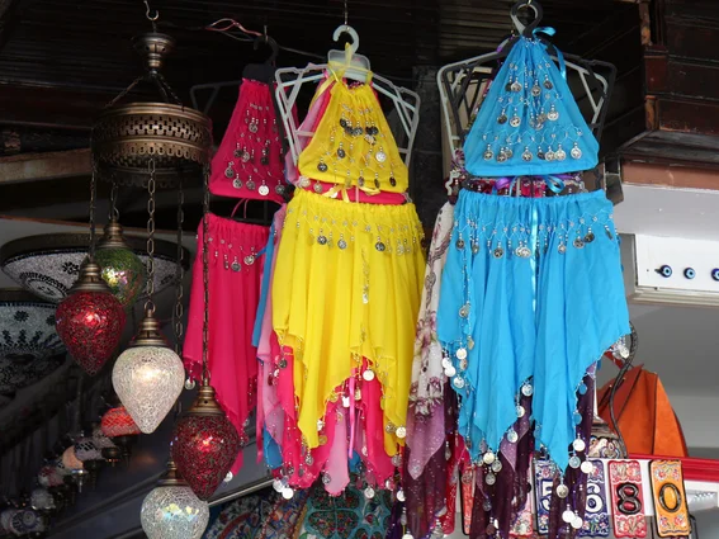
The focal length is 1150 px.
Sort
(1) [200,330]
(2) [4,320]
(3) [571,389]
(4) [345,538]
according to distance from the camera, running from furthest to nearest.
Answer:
(2) [4,320]
(4) [345,538]
(1) [200,330]
(3) [571,389]

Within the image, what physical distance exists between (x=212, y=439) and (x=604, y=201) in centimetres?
116

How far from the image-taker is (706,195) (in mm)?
3713

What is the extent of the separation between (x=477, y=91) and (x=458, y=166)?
0.43 meters

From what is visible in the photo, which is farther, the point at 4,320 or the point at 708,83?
the point at 4,320

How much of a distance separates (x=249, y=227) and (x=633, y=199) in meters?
1.26

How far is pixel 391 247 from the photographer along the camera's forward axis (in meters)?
3.22

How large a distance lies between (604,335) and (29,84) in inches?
83.3

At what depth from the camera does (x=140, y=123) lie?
3003 mm

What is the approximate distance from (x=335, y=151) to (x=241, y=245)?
0.45 m

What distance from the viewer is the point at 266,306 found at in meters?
3.12

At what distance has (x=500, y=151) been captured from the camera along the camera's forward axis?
9.77 feet

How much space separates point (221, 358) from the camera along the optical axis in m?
3.33

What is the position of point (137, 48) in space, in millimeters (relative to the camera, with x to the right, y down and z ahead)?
(-603, -600, 3132)

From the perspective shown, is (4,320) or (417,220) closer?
(417,220)

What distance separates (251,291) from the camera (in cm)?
342

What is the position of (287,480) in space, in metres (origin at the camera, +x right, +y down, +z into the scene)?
(-0.19, 0.56, 3.09)

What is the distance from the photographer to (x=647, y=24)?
343cm

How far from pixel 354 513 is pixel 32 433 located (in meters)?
4.84

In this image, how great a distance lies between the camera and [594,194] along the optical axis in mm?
2946

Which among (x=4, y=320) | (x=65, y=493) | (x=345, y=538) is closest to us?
(x=345, y=538)

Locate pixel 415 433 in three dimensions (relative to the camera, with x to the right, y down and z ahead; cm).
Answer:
(14, 42, 296)

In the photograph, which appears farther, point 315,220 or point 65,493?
point 65,493
